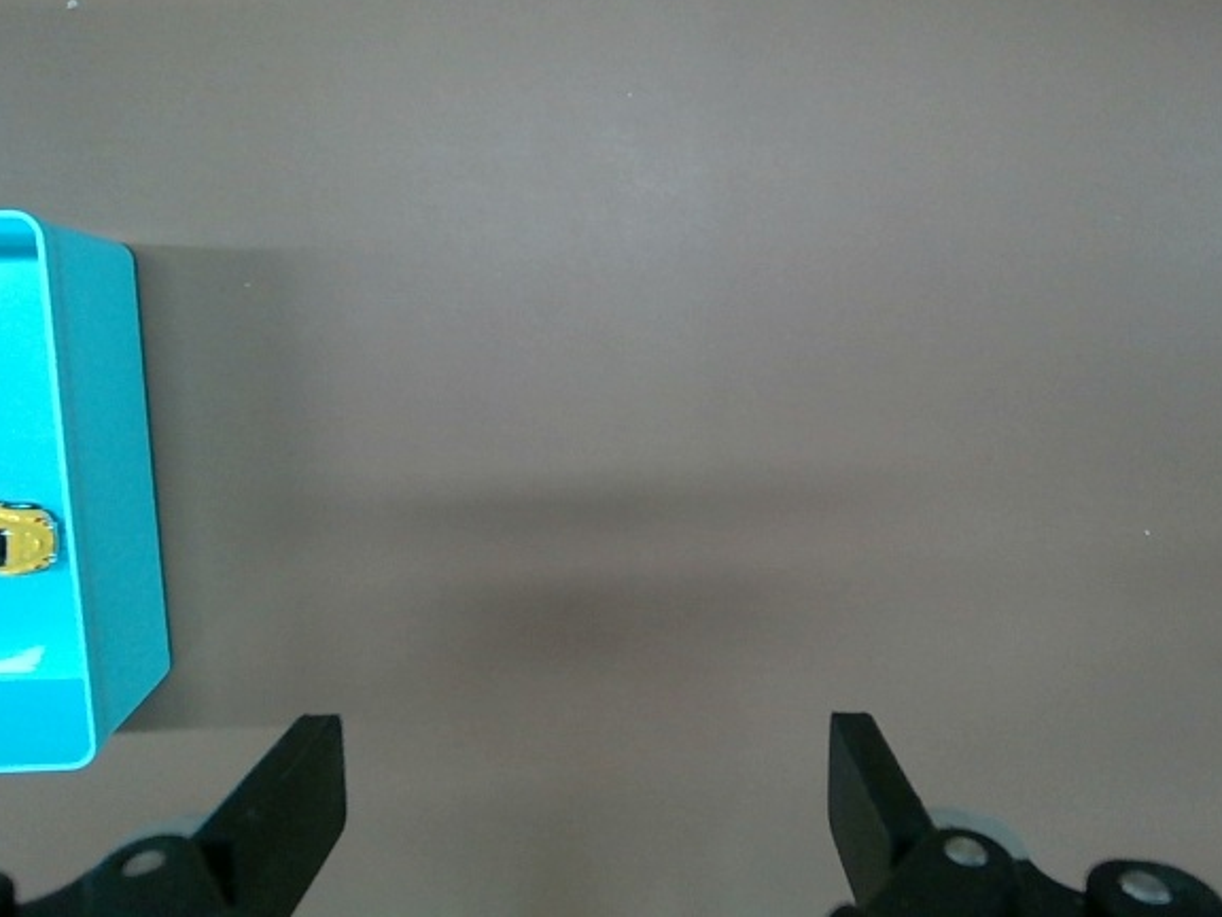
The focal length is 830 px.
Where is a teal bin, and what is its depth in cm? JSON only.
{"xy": [71, 444], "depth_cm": 46.0}
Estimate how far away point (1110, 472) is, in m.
0.584
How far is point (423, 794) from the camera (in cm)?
59.9
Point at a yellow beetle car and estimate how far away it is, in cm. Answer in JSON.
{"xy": [5, 540], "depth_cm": 52.7}
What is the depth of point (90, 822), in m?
0.594
